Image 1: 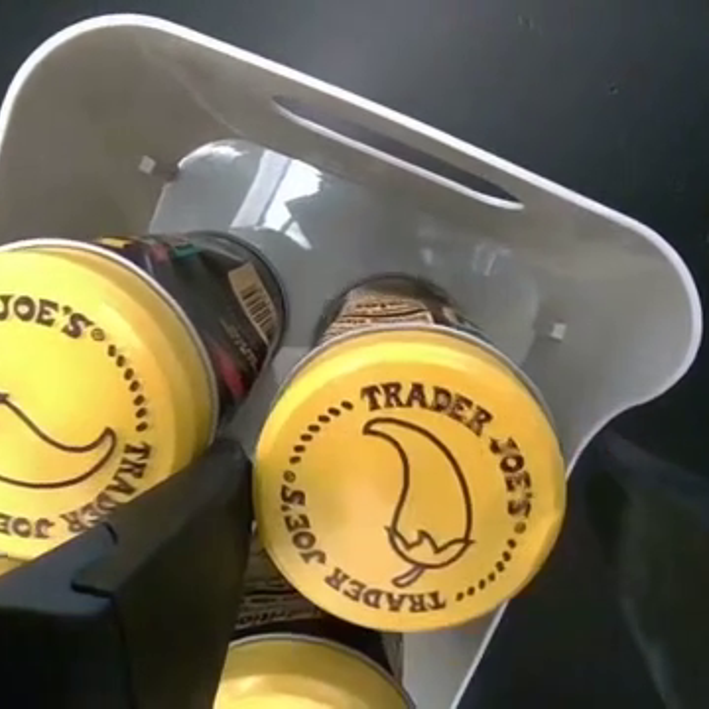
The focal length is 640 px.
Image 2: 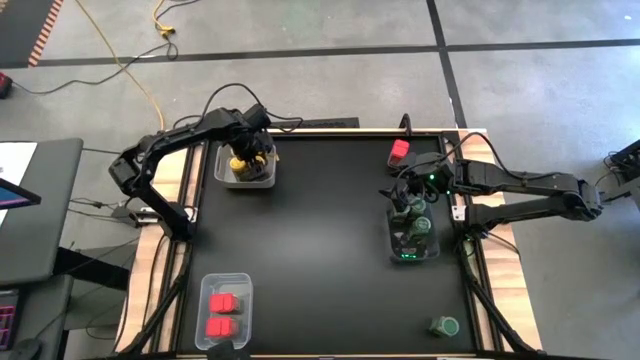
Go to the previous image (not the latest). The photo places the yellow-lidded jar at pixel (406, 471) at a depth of 9 centimeters.
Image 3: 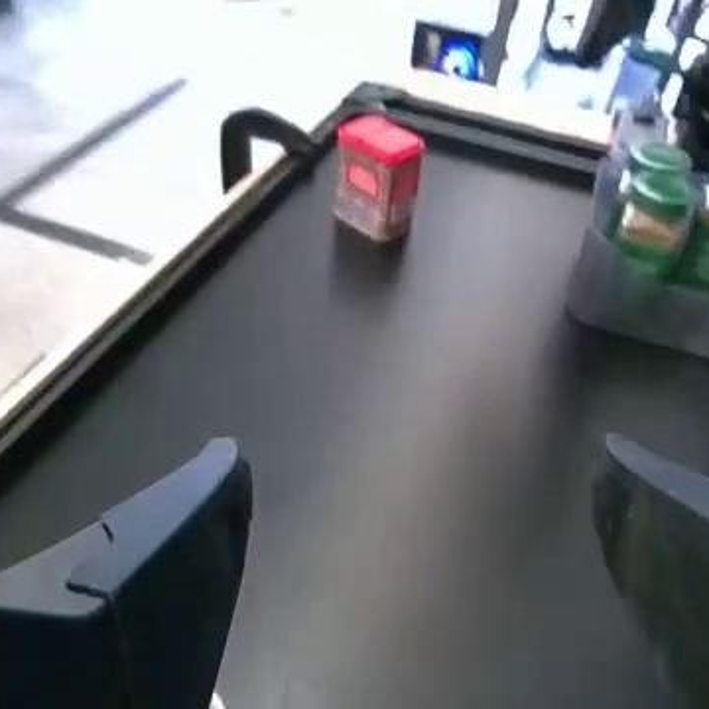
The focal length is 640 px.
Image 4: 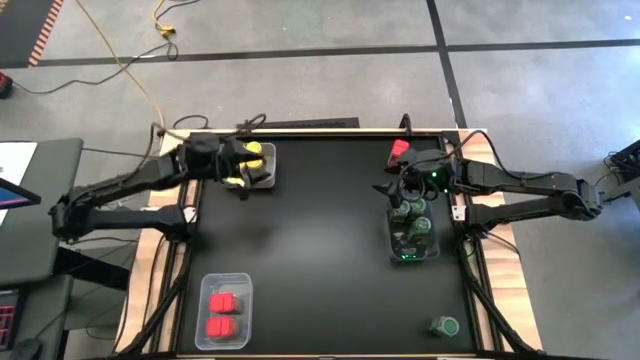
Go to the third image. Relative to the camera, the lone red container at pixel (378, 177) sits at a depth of 53 centimeters.
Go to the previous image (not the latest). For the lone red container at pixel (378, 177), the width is 7 centimeters.
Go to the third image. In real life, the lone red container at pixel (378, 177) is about 11 centimeters long.
